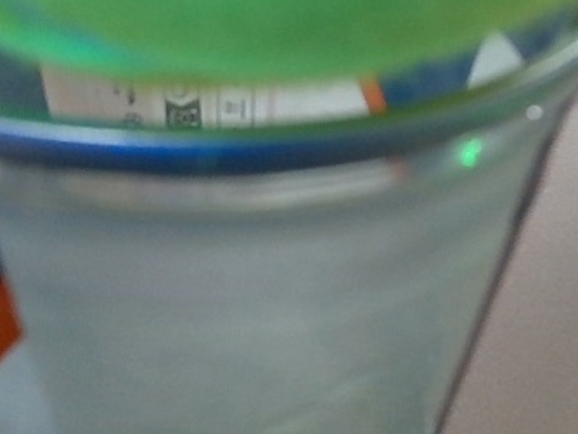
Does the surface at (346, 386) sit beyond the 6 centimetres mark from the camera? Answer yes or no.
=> Yes
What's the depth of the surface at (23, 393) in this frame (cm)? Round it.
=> 9 centimetres
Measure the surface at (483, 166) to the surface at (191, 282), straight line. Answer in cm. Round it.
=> 8 centimetres
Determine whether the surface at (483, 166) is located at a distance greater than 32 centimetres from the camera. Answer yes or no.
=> No
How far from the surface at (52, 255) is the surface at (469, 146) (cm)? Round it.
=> 8 centimetres
